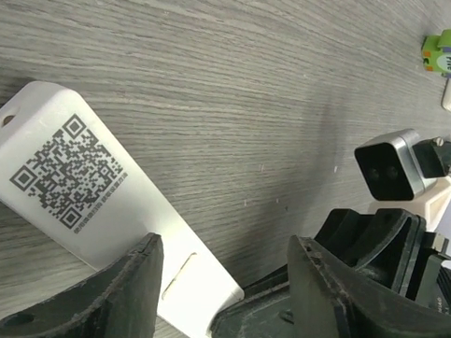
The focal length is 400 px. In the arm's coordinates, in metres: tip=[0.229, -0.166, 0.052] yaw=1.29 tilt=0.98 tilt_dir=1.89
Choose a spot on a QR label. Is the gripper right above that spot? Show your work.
QR label: at (71, 176)
Spot straight below the gripper: (185, 225)
Offset right in the picture ~ -0.046 m
Offset up in the picture ~ 0.034 m
Picture right, in the arm's axes = (cos(yaw), sin(yaw)) = (cos(1.29), sin(1.29)) = (0.277, 0.961)
Picture up, in the arm's axes = (-sin(yaw), cos(yaw)) = (-0.961, 0.277)
Move = offset right * picture right + offset up * picture up = -0.046 * (0.277, 0.961) + 0.034 * (-0.961, 0.277) = (-0.045, -0.035) m
New position = tip + move = (0.229, -0.166) + (-0.045, -0.035) = (0.184, -0.201) m
Length of the move = sqrt((-0.045)**2 + (-0.035)**2) = 0.057 m
Lined up (within 0.02 m)? 0.057 >= 0.02, so no
